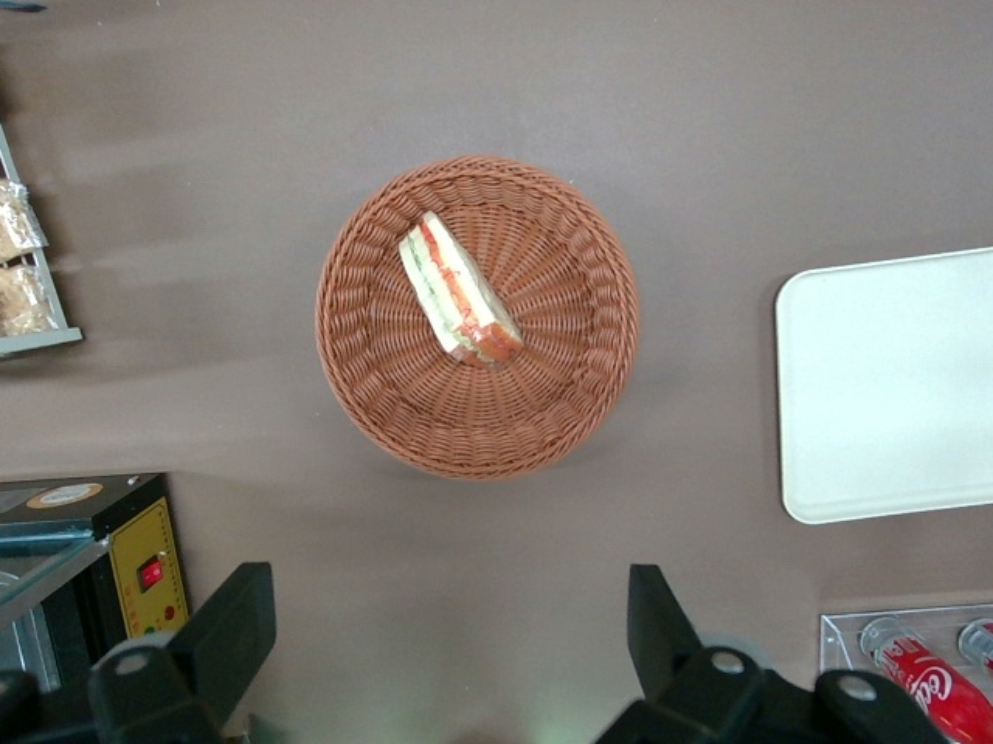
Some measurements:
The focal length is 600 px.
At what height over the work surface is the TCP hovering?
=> 450 millimeters
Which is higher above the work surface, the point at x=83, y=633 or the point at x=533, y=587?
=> the point at x=83, y=633
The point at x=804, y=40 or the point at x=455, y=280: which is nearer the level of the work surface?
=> the point at x=804, y=40
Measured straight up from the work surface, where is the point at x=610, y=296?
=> 43 millimeters
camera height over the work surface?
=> 600 millimeters
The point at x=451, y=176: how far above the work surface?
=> 57 millimeters
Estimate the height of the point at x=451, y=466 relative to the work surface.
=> 51 millimeters
